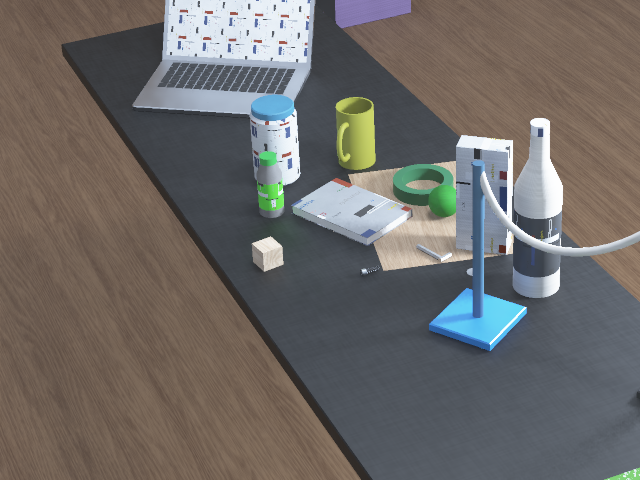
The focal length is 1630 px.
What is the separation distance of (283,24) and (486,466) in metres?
1.35

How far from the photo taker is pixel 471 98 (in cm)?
495.7

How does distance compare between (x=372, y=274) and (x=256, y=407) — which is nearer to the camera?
(x=372, y=274)

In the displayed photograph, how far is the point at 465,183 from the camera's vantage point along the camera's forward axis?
2.70 m

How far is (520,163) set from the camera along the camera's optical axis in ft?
15.12

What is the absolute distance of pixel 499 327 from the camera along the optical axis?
2545mm

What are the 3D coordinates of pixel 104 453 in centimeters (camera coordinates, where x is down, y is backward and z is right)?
(47.3, -361.0, -47.8)

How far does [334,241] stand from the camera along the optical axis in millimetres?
2809

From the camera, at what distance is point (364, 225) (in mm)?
2816

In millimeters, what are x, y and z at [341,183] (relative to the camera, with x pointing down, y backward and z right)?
(-102, -2942, 39)

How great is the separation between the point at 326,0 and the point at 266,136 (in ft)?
8.14

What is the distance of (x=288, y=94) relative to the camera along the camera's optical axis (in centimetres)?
326.0

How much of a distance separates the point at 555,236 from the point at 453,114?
2.32 metres

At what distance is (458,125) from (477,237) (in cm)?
235.6

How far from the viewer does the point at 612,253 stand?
419.3 cm

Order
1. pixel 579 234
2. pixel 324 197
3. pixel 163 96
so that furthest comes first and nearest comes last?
pixel 579 234 > pixel 163 96 > pixel 324 197

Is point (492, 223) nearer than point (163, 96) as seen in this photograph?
Yes

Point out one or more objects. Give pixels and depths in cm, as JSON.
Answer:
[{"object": "jar", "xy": [276, 134], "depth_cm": 291.1}, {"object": "mug", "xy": [355, 133], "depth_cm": 297.5}]
